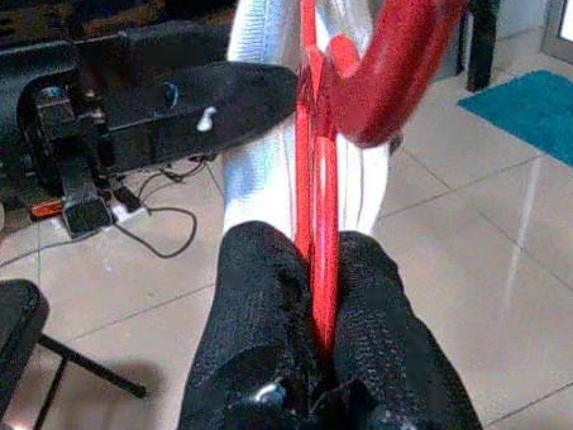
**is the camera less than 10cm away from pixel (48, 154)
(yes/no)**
No.

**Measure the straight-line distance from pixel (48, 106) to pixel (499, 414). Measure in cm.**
Roughly 94.5cm in a straight line.

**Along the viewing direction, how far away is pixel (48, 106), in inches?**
Estimated at 5.5in.

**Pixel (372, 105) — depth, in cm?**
Its depth is about 6.3cm.

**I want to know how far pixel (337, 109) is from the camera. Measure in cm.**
6.7cm from the camera.

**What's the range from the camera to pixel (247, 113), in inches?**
It's about 6.0in away.

